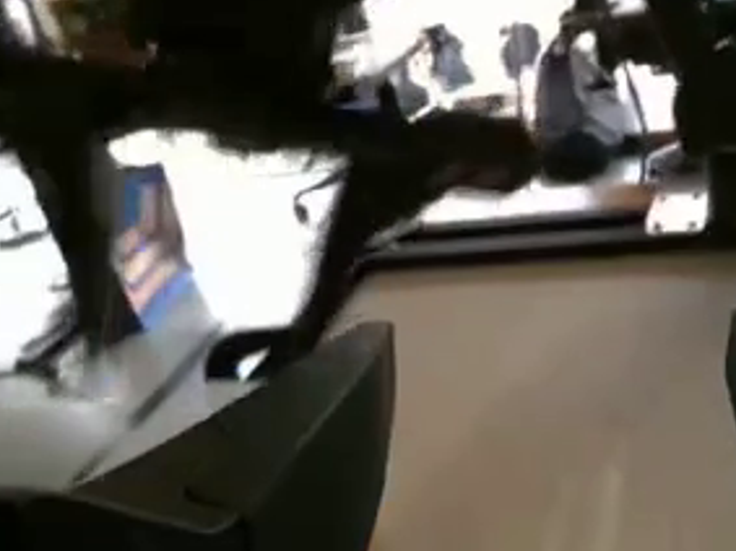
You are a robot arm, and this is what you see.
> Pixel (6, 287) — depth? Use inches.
Depth: 147.8 inches.
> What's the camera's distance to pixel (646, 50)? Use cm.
Close to 99.7 centimeters.
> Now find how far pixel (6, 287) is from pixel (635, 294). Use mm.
It comes to 3541 millimeters.
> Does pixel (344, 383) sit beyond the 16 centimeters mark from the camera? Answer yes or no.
No.
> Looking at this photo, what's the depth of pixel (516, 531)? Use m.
Looks like 0.478 meters.
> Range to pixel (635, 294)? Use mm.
Somewhere near 664 millimeters.
